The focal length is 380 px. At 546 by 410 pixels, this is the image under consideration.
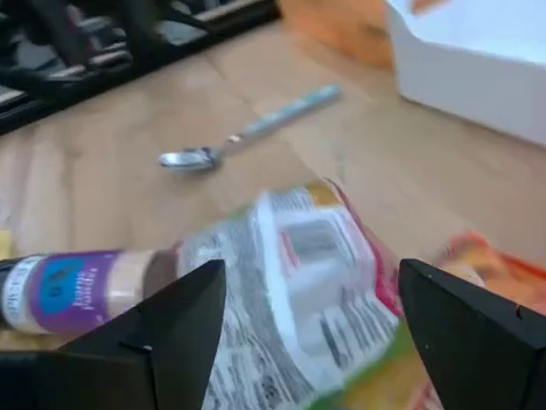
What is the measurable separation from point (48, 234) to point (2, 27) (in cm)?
15.6

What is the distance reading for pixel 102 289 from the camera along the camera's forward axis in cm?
19.0

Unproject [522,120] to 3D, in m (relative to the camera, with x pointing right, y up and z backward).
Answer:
(0.162, 0.055, -0.241)

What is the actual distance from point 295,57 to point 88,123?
261 millimetres

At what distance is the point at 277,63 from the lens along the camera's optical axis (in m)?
0.443

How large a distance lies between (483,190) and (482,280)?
100 mm

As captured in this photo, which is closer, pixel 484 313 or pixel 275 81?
pixel 484 313

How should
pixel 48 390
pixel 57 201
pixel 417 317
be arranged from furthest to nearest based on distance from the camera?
pixel 57 201 → pixel 417 317 → pixel 48 390

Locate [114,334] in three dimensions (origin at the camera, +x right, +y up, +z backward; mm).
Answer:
(-26, -22, -62)

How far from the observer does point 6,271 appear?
211mm

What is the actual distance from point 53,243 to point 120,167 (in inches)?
3.72

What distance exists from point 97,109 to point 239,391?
0.445 m

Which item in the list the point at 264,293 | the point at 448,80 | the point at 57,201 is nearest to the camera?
the point at 264,293

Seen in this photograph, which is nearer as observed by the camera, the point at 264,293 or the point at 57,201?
the point at 264,293

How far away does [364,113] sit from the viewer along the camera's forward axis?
32.1cm

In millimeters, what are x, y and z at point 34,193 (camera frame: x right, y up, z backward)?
(-233, 11, -364)

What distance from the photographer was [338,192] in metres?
0.204

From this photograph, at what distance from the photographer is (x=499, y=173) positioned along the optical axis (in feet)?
0.769

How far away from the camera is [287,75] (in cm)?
41.3

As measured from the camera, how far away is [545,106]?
0.221 meters

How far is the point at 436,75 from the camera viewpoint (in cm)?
27.6

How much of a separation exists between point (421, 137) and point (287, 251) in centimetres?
16.9

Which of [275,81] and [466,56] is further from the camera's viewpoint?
[275,81]
